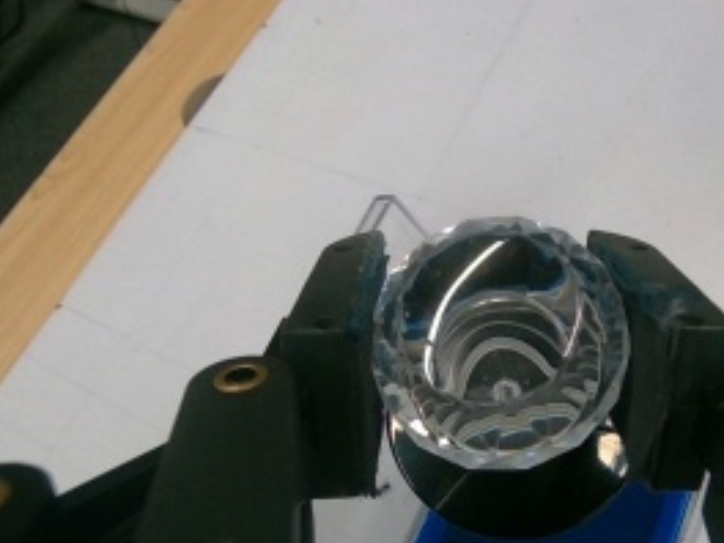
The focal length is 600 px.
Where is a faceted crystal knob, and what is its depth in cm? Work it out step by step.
Pixel: (500, 333)
Edges: (500, 218), (500, 467)
Apparent size = 467 - 218 = 249 px
True size ≈ 4.1 cm
Distance from the camera = focal length × true size / apparent size = 600 × 4.1 / 249 = 9.9 cm
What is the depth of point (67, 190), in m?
0.36
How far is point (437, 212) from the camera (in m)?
0.28
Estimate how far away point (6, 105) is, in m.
1.41
